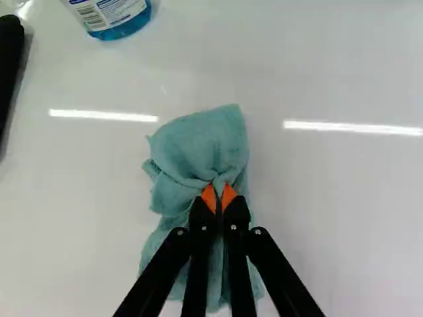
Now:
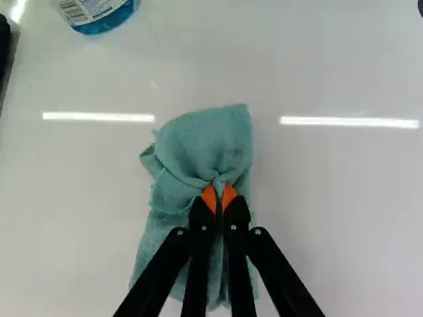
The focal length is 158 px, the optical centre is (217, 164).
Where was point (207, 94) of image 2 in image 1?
[221, 103]
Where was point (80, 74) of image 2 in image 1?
[96, 79]
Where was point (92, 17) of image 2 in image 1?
[110, 24]
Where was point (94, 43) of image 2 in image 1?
[110, 50]
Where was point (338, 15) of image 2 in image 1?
[350, 28]
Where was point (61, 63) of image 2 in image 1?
[76, 68]
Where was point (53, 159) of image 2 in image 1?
[67, 163]
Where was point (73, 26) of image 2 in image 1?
[90, 31]
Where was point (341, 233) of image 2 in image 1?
[351, 244]
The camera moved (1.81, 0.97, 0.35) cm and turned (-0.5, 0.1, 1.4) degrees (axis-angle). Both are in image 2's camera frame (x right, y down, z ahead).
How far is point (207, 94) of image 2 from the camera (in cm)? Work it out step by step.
In image 1: (221, 103)
Lens distortion: small
Corrected for the turn = (221, 103) rotated by (0.5, -0.1, -1.4) degrees = (219, 101)
Shift in x = 219 - 207 = 12 px
Pixels from centre = 219 - 217 = 2 px
Depth = (focal length · move right - pixels from centre · move ahead) / shift = (158 · 1.81 - 2 · 0.35) / 12 = (285.98 - 0.7) / 12 = 285.28 / 12 = 23.8 cm
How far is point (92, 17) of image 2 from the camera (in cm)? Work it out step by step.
In image 1: (110, 24)
Lens distortion: too large to triangulate
Depth ≈ 22.7 cm
